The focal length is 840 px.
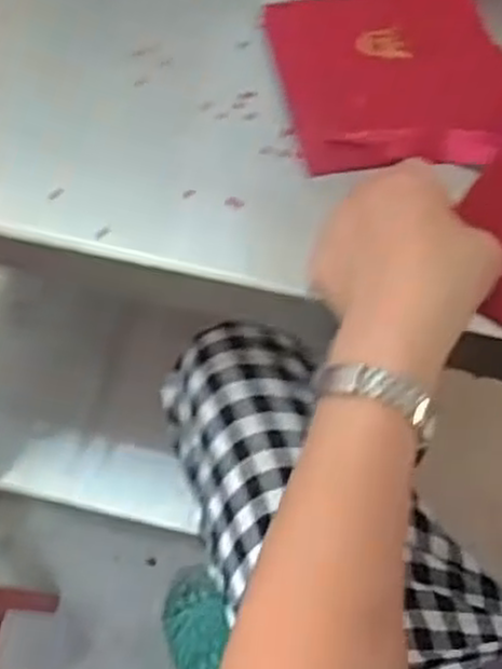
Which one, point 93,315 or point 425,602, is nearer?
point 425,602

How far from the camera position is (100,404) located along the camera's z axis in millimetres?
1045

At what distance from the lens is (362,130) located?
19.12 inches

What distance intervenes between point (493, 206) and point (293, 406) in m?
0.188

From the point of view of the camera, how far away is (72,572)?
1.134 m

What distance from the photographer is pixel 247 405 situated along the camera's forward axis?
0.571 m

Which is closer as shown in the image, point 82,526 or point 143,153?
point 143,153

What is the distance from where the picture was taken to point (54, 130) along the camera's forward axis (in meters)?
0.498

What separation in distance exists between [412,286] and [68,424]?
29.51 inches

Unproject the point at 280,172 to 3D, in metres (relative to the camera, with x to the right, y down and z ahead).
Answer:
(0.017, -0.095, 0.486)

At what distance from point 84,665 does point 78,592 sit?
0.089 m

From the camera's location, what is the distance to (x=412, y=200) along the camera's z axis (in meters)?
0.385

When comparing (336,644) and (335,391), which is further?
(335,391)

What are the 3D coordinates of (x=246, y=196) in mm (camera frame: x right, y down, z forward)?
(-3, -79, 480)

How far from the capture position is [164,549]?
116.9 centimetres

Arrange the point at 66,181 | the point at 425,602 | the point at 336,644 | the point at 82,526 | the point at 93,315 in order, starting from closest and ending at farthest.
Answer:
1. the point at 336,644
2. the point at 66,181
3. the point at 425,602
4. the point at 93,315
5. the point at 82,526

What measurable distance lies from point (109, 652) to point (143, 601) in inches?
2.98

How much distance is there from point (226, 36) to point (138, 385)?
584mm

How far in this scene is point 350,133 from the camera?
484 millimetres

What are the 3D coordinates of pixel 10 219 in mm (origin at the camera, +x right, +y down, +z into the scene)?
(-134, -64, 460)

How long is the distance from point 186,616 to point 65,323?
1.373 ft

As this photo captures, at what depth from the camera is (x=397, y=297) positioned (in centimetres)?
36.9

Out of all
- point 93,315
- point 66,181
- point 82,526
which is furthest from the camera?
point 82,526
